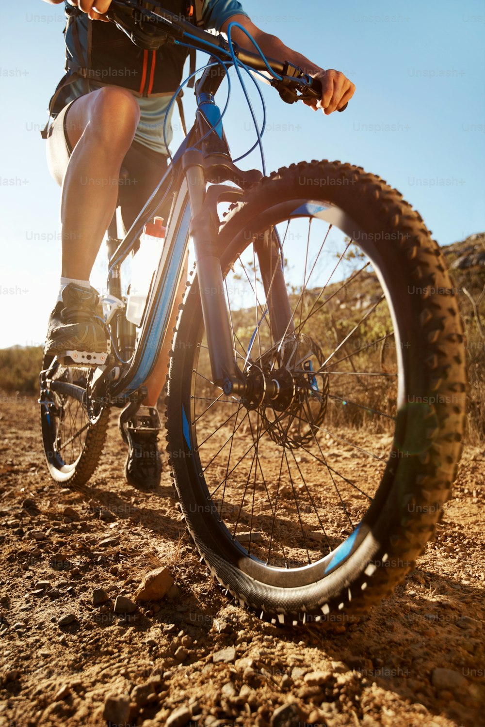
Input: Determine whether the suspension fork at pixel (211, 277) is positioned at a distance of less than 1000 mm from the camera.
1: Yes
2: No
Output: 1
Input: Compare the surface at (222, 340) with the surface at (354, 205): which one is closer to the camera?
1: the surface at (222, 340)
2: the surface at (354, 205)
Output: 2
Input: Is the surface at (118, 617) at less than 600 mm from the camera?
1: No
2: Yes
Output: 1
